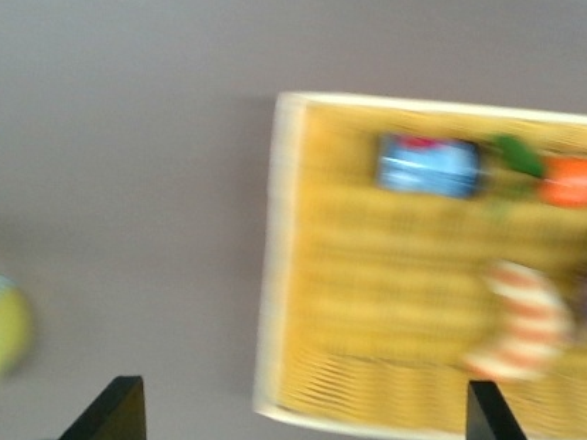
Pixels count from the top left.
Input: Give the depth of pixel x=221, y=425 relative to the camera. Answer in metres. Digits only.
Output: 0.548
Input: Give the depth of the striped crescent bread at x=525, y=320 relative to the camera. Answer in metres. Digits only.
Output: 0.463
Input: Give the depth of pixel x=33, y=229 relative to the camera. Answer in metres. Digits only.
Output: 0.505
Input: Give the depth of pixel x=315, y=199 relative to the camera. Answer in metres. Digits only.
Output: 0.459
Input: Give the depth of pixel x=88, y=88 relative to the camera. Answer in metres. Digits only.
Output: 0.464
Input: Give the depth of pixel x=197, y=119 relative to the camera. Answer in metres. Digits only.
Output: 0.464
